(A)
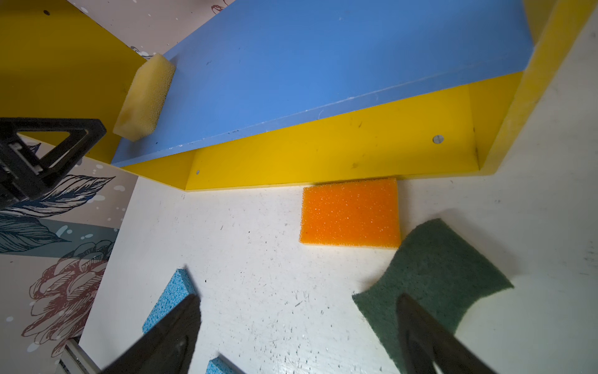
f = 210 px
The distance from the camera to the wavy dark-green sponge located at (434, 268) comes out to 183 mm.
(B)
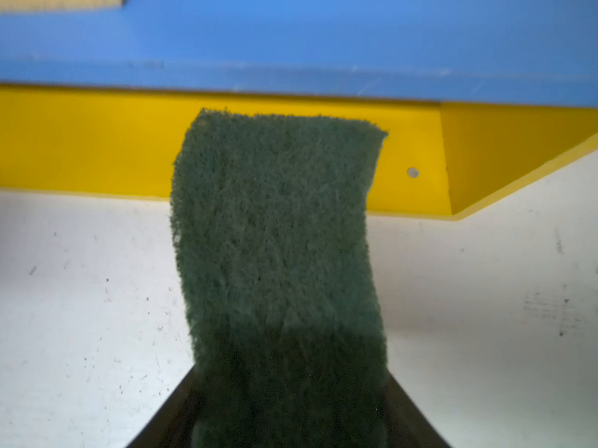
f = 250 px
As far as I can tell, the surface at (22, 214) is 224 mm from the camera.
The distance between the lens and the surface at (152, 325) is 201 mm.
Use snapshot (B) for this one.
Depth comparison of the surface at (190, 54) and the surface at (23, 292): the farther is the surface at (23, 292).
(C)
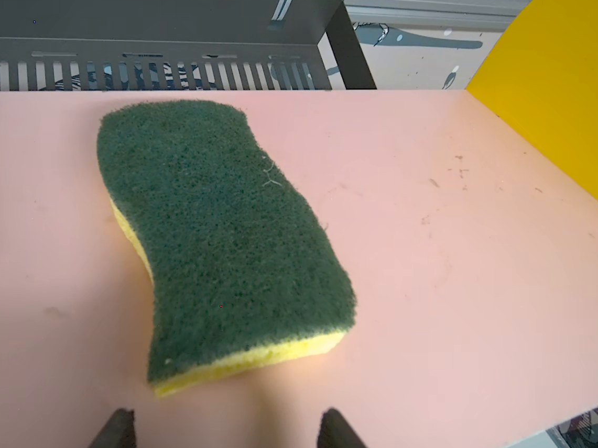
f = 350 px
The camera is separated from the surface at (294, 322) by 104 mm.
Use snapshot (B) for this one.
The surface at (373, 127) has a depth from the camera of 86 mm.
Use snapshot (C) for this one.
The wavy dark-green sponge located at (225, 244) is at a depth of 111 mm.
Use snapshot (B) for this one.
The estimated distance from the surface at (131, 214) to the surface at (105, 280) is 58 mm.
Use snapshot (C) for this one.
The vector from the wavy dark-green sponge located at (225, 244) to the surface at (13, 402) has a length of 74 mm.
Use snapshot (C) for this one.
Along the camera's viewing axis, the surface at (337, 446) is 85 mm out.
